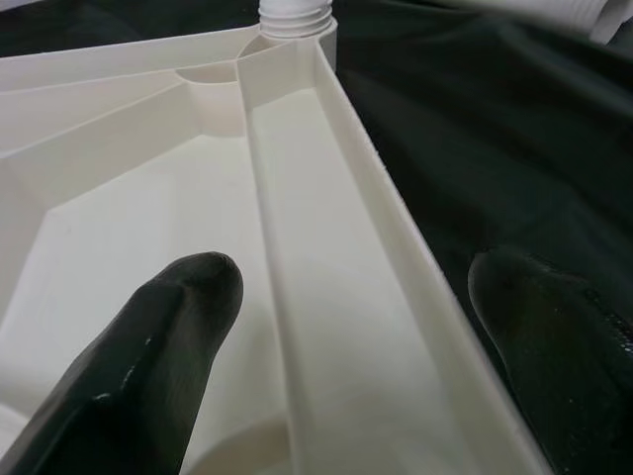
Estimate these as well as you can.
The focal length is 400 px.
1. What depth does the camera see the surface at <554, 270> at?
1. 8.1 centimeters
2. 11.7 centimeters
1
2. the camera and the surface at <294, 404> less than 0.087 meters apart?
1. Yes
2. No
2
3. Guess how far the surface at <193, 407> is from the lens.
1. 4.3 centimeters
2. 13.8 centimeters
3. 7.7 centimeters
3
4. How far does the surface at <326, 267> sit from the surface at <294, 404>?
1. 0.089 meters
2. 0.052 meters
2
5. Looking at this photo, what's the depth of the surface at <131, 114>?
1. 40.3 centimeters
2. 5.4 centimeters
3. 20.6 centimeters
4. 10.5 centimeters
3
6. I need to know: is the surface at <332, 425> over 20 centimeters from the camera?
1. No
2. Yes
1
